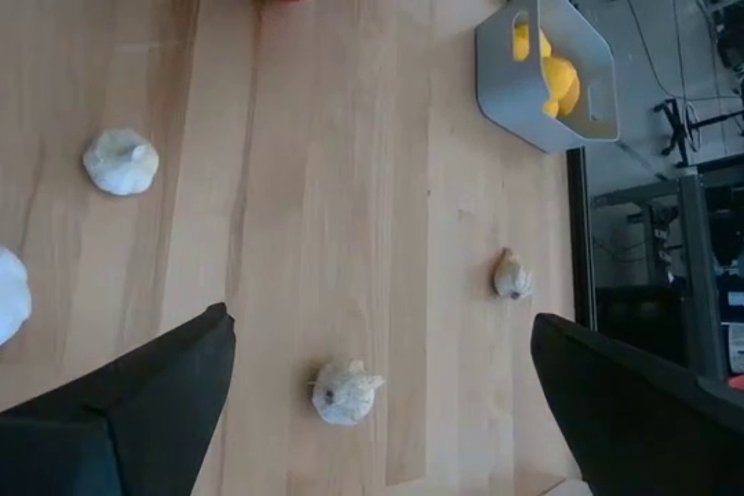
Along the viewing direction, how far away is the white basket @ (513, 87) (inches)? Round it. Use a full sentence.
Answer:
Seen from the camera, the white basket @ (513, 87) lies at a depth of 19 inches.
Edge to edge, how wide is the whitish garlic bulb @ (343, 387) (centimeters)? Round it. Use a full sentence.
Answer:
The width of the whitish garlic bulb @ (343, 387) is 4 centimeters.
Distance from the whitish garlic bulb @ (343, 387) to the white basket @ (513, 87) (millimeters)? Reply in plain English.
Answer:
Straight-line distance, the white basket @ (513, 87) to the whitish garlic bulb @ (343, 387): 364 millimeters.
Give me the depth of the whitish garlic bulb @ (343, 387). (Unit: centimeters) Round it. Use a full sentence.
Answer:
The camera is separated from the whitish garlic bulb @ (343, 387) by 30 centimeters.
